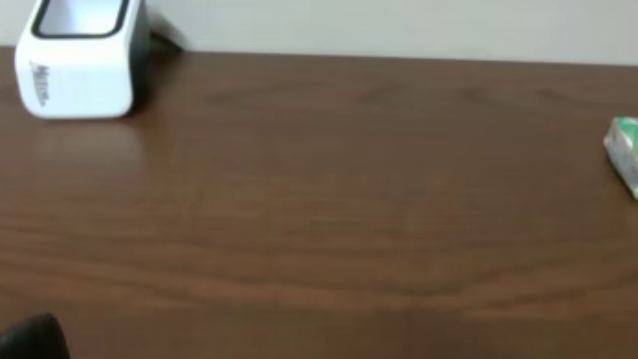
Prompt: Say the depth of the surface at <558, 240>.
Response: The depth is 14.6 in.

Prompt: ok so the surface at <605, 218> and the surface at <422, 347>, which one is further away from the camera in this shot
Response: The surface at <605, 218> is the farther one.

Prompt: How much extra distance from the camera does the surface at <17, 26> have compared with the surface at <398, 178>?
Response: Depth difference is 7.7 in.

Prompt: Seen from the camera, which is farther off, the surface at <220, 158> or the surface at <618, 21>?
Response: the surface at <618, 21>

